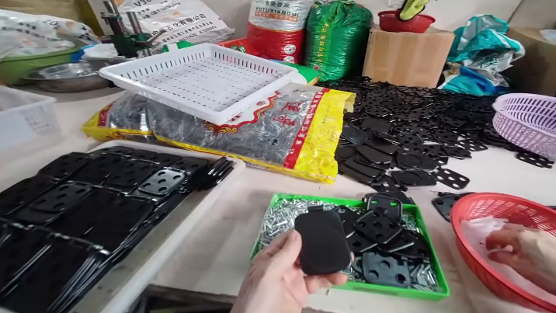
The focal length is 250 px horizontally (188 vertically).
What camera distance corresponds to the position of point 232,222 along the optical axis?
0.482 m

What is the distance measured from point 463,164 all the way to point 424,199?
0.639ft

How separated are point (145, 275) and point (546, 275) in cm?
45.3

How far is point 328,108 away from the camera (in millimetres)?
559

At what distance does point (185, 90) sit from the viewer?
0.609 metres

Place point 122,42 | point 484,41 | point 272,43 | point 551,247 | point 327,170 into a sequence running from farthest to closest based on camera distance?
point 272,43 > point 122,42 > point 484,41 > point 327,170 > point 551,247

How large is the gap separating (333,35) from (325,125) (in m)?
0.721

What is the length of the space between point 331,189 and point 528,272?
0.300m

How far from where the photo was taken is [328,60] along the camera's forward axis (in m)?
0.987

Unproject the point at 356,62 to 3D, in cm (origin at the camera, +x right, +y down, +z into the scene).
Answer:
(37.4, -58.5, 103.8)

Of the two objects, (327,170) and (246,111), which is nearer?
(327,170)

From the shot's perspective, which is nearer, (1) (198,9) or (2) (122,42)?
(2) (122,42)

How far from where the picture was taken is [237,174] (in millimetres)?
537

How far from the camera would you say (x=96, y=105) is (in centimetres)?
88.2

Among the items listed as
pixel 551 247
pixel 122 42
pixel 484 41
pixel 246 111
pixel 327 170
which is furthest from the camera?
pixel 122 42

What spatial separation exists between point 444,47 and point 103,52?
1509mm

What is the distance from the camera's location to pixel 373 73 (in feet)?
3.006

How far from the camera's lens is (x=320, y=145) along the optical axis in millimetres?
514

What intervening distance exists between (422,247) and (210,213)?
13.59 inches

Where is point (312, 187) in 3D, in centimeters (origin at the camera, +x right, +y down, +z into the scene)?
(7.4, 7.9, 52.5)

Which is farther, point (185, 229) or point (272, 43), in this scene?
point (272, 43)

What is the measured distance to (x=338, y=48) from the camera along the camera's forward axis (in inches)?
37.50

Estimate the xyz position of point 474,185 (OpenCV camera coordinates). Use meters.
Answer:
(0.416, 0.084, 0.503)
